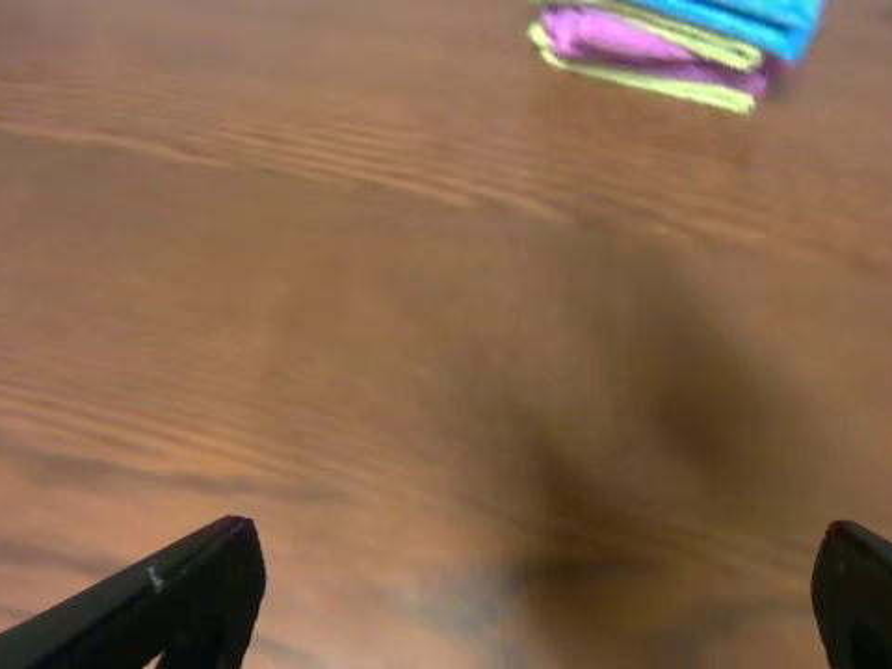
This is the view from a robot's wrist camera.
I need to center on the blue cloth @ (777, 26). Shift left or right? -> right
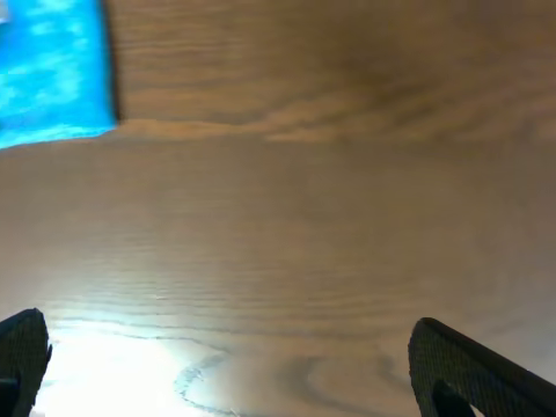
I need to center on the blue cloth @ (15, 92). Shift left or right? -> left
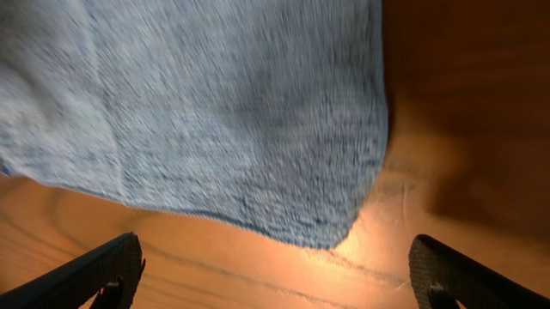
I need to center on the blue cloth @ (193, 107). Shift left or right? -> left
